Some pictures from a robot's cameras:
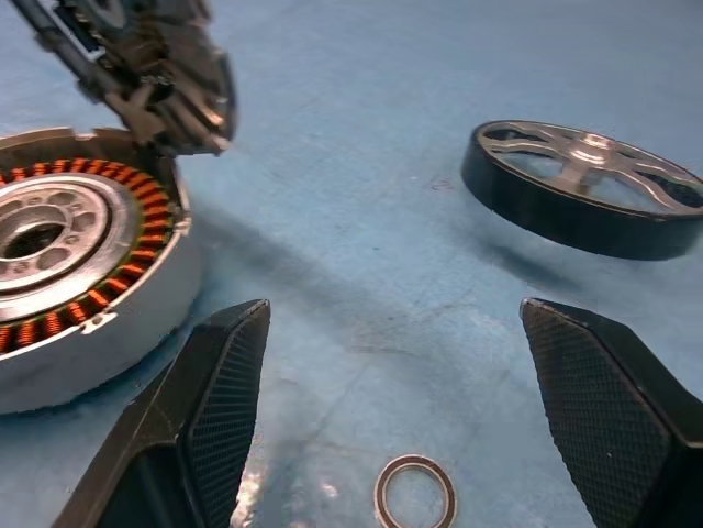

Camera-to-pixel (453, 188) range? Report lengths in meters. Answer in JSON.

{"result_m": 0.215}

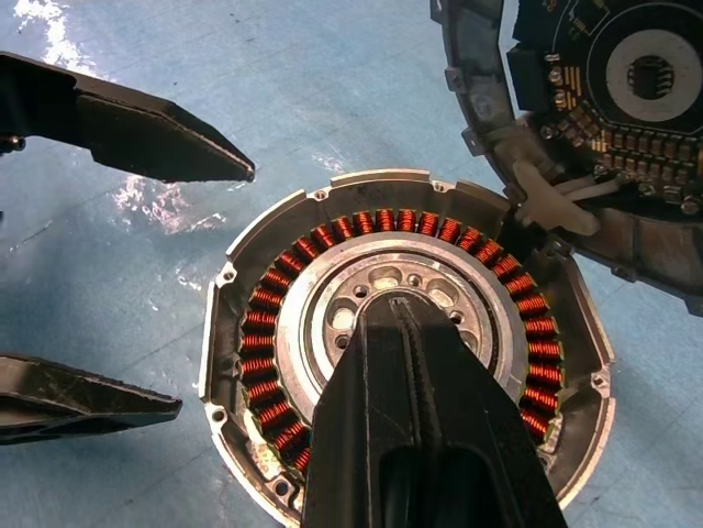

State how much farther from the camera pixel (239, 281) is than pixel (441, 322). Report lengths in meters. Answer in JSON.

{"result_m": 0.032}

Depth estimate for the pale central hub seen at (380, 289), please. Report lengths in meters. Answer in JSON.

{"result_m": 0.110}

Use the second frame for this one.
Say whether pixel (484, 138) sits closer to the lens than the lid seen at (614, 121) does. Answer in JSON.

{"result": false}

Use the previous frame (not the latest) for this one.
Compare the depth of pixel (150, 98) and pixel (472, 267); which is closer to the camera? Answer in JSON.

{"result": "pixel (150, 98)"}

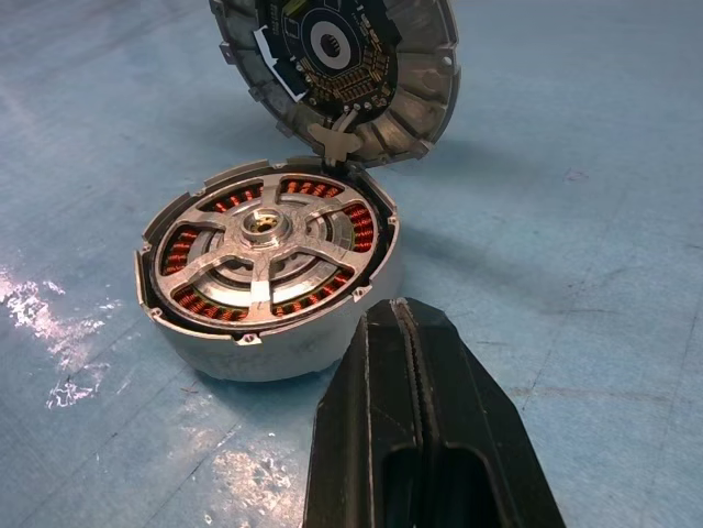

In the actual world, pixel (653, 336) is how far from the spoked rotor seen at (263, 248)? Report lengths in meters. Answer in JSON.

{"result_m": 0.140}

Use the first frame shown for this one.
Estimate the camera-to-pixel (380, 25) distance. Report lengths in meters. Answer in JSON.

{"result_m": 0.351}

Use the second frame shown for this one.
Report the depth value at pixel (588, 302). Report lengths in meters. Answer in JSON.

{"result_m": 0.105}

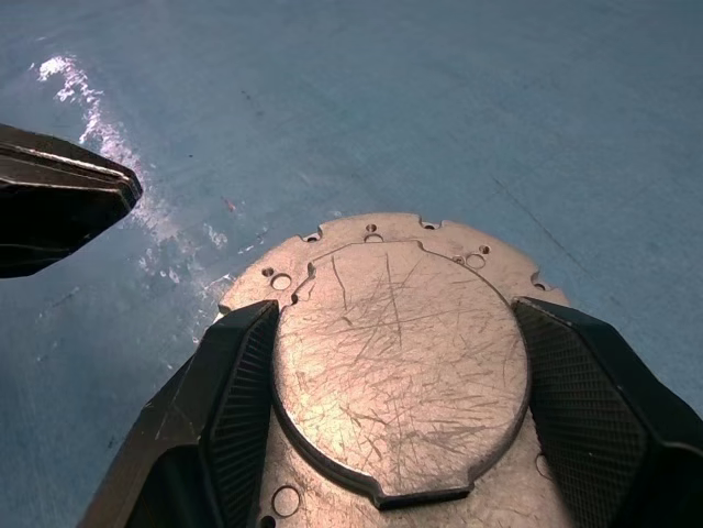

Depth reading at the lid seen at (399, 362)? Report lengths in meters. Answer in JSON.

{"result_m": 0.090}

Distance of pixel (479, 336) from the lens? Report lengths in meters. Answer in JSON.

{"result_m": 0.094}

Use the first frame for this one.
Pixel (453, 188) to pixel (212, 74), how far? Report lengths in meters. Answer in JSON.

{"result_m": 0.140}

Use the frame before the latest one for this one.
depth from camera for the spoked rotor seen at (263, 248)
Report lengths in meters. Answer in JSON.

{"result_m": 0.156}

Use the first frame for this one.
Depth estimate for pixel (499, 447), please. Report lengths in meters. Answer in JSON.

{"result_m": 0.130}

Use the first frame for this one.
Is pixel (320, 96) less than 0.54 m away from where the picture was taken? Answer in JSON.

{"result": true}

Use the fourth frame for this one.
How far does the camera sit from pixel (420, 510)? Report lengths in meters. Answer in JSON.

{"result_m": 0.076}

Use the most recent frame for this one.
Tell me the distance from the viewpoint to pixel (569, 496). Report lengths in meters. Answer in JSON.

{"result_m": 0.076}

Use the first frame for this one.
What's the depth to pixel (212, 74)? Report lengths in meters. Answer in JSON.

{"result_m": 0.105}

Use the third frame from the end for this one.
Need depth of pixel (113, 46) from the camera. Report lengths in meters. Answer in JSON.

{"result_m": 0.219}

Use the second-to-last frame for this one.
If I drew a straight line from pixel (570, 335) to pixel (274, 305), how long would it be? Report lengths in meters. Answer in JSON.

{"result_m": 0.106}

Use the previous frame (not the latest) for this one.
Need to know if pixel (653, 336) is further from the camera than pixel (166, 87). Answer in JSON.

{"result": false}

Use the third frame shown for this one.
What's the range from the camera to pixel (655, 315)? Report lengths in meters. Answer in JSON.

{"result_m": 0.156}

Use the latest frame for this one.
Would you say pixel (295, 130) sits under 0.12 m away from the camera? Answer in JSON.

{"result": false}

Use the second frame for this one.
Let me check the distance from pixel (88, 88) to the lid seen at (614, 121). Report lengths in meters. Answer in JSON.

{"result_m": 0.134}

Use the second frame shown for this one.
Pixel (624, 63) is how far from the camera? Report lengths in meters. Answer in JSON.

{"result_m": 0.077}

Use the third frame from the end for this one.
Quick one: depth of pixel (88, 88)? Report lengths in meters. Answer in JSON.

{"result_m": 0.122}

